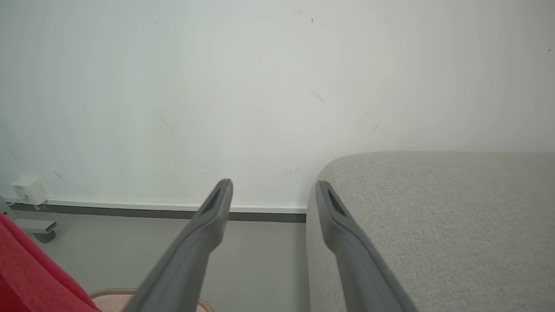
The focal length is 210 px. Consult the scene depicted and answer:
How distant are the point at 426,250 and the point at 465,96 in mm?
501

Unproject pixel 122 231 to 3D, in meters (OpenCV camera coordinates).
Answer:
(-0.557, 0.216, 0.736)

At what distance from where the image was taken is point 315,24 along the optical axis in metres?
0.46

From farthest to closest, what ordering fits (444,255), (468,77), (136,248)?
(136,248) > (468,77) > (444,255)

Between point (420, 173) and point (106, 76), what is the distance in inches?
30.27

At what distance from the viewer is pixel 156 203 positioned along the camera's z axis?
0.76 meters

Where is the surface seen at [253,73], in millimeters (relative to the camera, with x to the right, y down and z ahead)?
(-61, -243, 520)

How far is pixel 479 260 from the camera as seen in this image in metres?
0.20

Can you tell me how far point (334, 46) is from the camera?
1.563 feet

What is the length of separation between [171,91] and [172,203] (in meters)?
0.40

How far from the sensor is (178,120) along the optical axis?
23.45 inches

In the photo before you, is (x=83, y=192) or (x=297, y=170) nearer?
(x=297, y=170)

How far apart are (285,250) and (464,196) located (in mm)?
492

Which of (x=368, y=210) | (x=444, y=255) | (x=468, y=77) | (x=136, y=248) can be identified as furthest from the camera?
(x=136, y=248)

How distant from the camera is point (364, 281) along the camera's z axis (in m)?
0.06

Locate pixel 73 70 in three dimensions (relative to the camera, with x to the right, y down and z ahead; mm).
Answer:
(-558, -276, 541)

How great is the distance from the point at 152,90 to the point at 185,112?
0.10 m

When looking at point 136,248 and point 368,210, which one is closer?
point 368,210

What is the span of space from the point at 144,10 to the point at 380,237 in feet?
2.16

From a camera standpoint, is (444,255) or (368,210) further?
(368,210)

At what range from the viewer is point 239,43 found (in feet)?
1.60

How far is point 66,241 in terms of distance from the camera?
700 millimetres

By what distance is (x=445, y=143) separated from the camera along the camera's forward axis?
57.1cm
